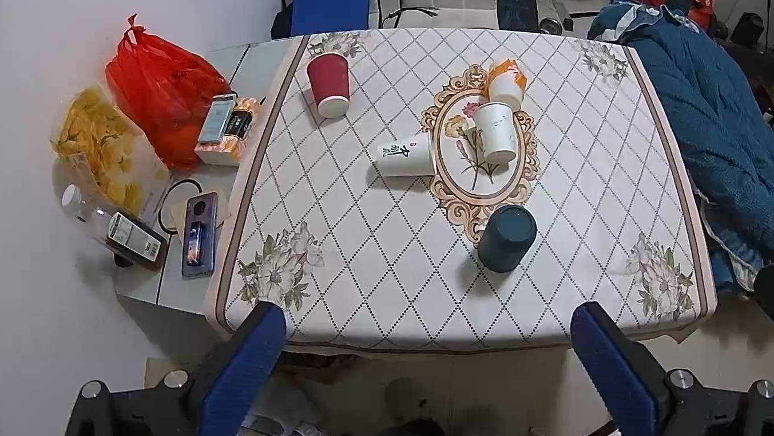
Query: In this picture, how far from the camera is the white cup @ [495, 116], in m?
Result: 0.563 metres.
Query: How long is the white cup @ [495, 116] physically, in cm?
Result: 10.4 centimetres.
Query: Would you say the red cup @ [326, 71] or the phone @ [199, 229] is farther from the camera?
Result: The red cup.
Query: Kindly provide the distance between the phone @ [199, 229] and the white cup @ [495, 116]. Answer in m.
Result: 0.556 metres.
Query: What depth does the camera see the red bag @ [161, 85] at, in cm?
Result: 51.0 centimetres.
